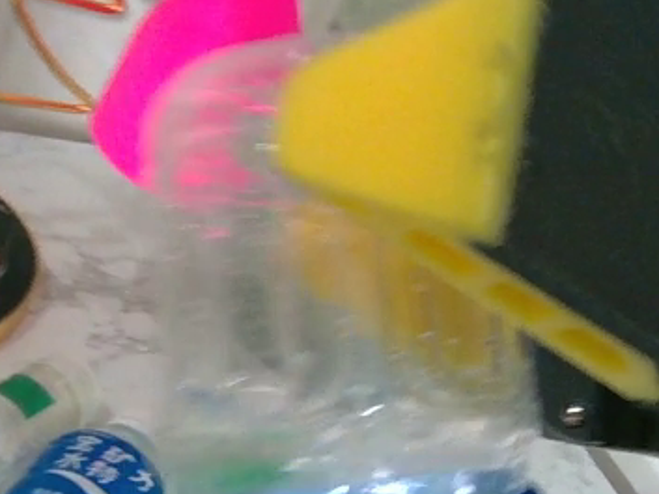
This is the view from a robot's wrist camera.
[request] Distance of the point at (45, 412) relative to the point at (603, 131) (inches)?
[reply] 12.3 inches
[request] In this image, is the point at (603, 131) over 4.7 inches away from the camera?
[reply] no
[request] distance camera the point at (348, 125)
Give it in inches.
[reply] 3.7 inches
